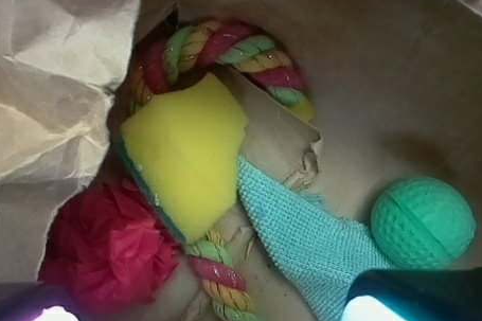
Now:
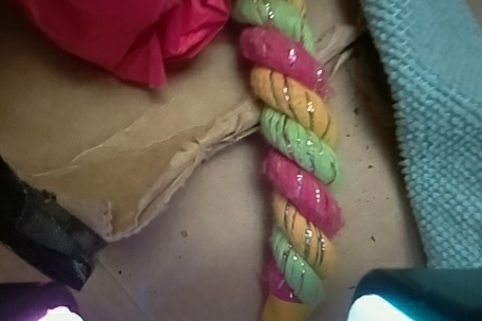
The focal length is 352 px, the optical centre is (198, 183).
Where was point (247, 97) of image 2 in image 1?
[200, 289]
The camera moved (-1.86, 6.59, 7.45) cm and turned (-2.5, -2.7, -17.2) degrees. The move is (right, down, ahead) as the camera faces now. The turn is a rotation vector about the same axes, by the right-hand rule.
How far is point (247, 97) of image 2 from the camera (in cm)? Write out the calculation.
In image 1: (200, 289)
Lens distortion: small
Corrected for the turn = (200, 289) rotated by (2.5, 2.7, 17.2) degrees = (187, 271)
Disparity in y = 271 - 97 = 174 px
Pixels from centre = 271 - 183 = 88 px
Depth = (focal length * move down - pixels from centre * move ahead) / disparity = (352 * 6.59 - 88 * 7.45) / 174 = (2319.68 - 655.6) / 174 = 1664.08 / 174 = 9.6 cm
